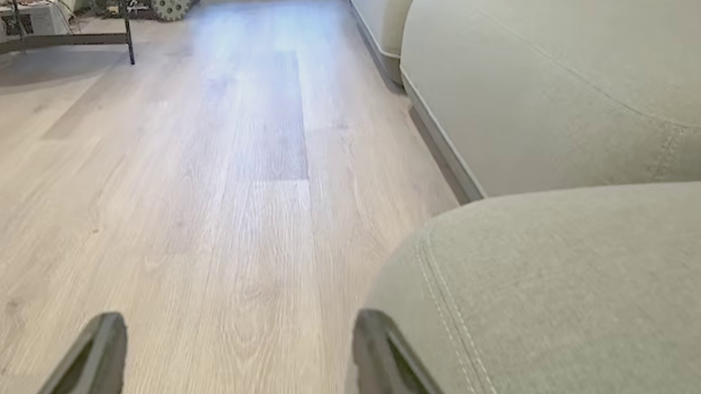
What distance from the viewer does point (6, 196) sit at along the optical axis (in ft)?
3.880

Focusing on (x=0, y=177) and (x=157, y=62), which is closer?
(x=0, y=177)

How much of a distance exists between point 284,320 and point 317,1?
9.205 ft

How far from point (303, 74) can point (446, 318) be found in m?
1.782

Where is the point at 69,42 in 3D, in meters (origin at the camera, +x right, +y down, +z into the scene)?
(-1.127, -0.633, 2.217)

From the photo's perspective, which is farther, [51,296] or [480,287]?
[51,296]

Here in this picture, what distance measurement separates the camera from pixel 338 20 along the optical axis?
9.316 ft

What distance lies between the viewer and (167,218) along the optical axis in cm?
111.5

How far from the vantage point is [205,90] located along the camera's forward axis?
1.907 m

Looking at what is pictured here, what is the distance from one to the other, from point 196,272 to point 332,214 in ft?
1.031

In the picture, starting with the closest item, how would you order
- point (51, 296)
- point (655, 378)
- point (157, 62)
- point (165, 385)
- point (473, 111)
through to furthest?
1. point (655, 378)
2. point (165, 385)
3. point (51, 296)
4. point (473, 111)
5. point (157, 62)

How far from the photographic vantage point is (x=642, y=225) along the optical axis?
38.6 cm

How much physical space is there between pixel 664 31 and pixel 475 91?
271mm

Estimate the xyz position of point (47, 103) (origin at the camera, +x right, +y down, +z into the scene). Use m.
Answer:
(-0.986, -0.313, 1.775)

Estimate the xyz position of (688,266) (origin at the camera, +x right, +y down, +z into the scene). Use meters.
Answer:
(0.173, 0.038, 0.339)

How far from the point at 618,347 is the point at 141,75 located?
6.791 ft

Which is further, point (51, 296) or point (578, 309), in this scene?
point (51, 296)

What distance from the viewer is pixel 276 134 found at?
1545 millimetres

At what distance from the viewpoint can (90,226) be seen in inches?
42.48

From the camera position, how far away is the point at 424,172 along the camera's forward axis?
1332 millimetres

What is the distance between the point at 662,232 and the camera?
376 mm

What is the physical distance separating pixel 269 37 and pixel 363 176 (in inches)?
58.06

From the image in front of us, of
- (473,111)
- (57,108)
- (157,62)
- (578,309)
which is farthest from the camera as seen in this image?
(157,62)
